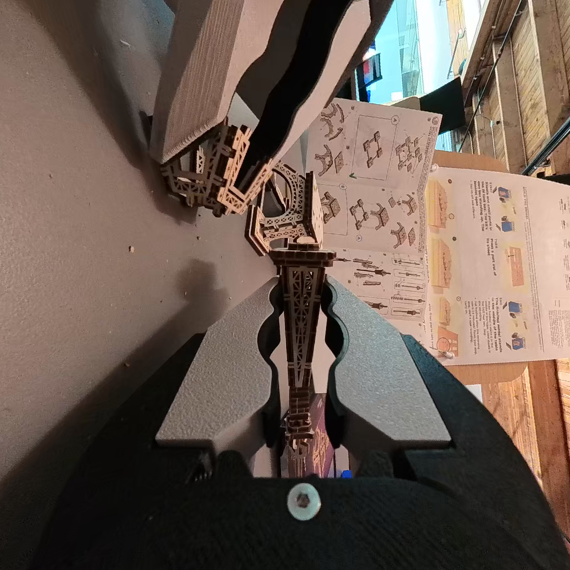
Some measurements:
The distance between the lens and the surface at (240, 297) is 170 millimeters.
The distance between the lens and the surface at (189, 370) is 80 millimeters.
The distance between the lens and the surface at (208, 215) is 146 millimeters.
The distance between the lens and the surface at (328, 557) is 40 millimeters.
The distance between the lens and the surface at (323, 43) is 125 millimeters.
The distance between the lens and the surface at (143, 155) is 109 millimeters.
